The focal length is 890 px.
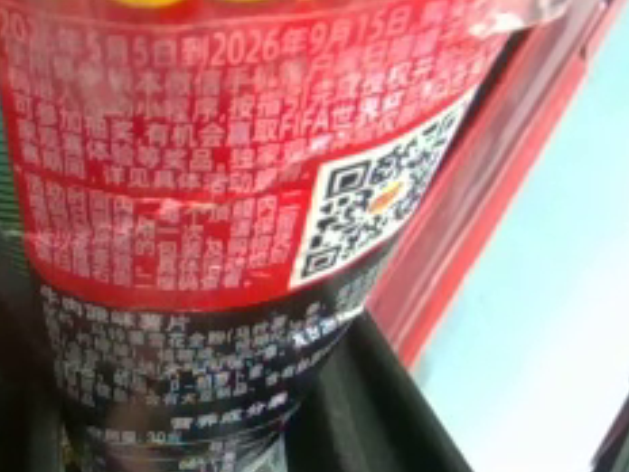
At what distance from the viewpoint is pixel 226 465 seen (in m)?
0.092

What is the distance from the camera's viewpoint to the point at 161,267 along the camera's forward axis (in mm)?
65

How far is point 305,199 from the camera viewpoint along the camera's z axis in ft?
0.207

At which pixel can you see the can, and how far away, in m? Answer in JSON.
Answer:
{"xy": [207, 147], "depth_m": 0.057}

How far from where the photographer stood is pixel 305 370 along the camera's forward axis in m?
0.085

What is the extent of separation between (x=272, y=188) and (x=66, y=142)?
1.4 cm

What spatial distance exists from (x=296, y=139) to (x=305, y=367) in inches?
1.23

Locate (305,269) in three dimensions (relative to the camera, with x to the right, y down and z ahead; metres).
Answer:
(-0.001, 0.003, 0.069)

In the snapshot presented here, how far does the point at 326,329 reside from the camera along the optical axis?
0.080 meters

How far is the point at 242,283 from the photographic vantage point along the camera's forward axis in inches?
2.68

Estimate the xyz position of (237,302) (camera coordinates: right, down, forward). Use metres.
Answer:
(-0.006, 0.005, 0.070)

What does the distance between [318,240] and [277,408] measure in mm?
26

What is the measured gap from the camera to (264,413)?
0.086 metres

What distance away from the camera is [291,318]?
0.074 metres
